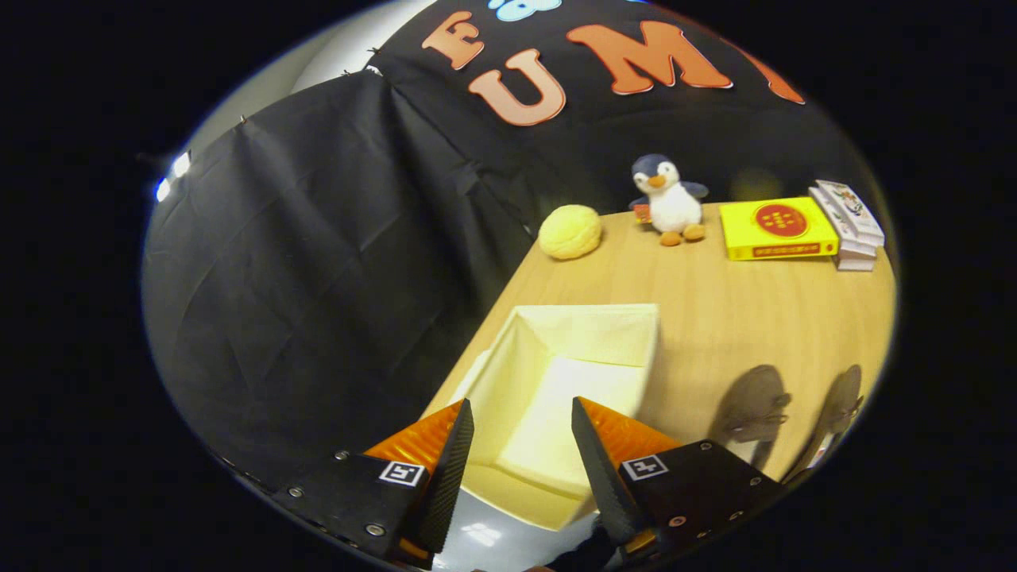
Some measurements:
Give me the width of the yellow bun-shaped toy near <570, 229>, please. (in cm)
~15.2 centimetres
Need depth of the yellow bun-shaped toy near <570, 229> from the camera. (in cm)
~58.3 centimetres
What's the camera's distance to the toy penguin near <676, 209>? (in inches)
~17.7 inches
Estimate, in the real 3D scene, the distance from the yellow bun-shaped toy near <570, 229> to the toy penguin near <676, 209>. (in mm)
~255 millimetres
